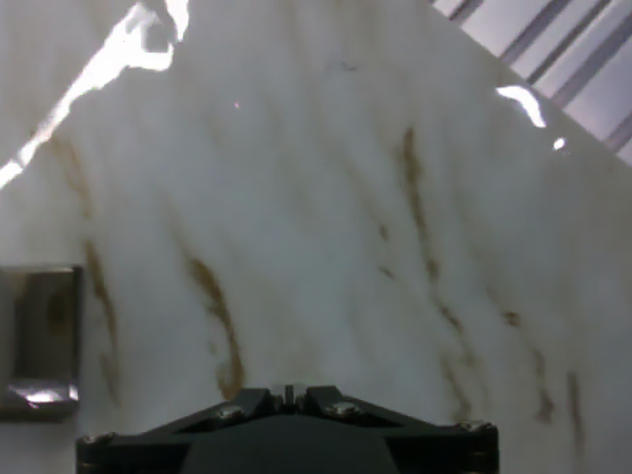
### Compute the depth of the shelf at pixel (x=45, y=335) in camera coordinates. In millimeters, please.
377 millimeters

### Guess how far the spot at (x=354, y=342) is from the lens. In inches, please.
14.1 inches

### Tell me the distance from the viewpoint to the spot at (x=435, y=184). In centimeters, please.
35.6 centimeters

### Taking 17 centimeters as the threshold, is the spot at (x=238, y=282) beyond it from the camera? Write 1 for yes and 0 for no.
1

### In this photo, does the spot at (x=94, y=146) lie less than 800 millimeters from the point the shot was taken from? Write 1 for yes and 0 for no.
1

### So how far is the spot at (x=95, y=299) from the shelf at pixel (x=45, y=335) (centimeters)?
3.8 centimeters

